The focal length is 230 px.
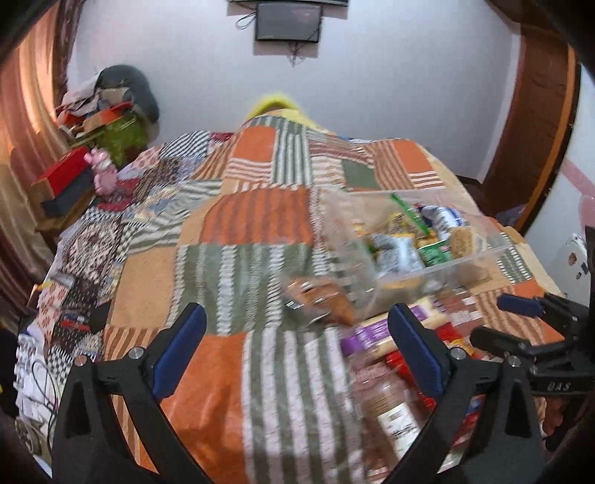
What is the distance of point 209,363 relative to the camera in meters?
0.201

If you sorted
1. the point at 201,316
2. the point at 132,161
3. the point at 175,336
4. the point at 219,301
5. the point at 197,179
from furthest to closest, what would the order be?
1. the point at 132,161
2. the point at 197,179
3. the point at 219,301
4. the point at 201,316
5. the point at 175,336

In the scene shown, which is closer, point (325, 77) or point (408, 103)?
point (325, 77)

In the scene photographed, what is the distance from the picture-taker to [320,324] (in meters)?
0.248

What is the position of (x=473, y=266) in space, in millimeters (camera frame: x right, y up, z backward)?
(234, -33, -237)

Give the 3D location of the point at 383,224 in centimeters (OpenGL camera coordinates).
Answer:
(11.5, 2.2, -29.1)

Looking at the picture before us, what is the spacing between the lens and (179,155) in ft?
2.750

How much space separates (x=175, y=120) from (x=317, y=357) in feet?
5.662

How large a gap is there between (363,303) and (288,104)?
1485mm

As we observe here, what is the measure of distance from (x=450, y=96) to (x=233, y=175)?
1.906 meters

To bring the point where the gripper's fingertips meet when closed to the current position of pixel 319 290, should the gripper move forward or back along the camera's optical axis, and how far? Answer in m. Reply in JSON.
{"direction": "forward", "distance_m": 0.092}

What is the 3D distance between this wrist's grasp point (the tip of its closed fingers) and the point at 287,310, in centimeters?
12.5

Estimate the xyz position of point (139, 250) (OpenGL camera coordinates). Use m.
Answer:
(-0.254, -0.014, -0.301)

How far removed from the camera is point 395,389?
15.7 cm

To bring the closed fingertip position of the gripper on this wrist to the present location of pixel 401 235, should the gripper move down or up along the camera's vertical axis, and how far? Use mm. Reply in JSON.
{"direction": "up", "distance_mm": 42}

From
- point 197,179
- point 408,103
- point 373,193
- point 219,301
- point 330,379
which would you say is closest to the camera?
point 330,379

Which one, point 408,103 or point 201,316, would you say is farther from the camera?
point 408,103

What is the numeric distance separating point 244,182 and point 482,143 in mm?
2391

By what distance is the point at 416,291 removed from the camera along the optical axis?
22.8cm

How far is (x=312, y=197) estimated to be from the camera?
41.4cm

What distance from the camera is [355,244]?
241mm

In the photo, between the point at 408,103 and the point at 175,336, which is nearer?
the point at 175,336

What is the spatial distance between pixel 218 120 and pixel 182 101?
0.308 meters

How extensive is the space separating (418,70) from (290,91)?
98.4 centimetres

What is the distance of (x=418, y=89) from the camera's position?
1278 millimetres

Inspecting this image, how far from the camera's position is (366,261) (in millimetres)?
215

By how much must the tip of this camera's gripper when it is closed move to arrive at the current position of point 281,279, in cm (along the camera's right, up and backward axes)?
(-2.1, -1.2, -14.7)
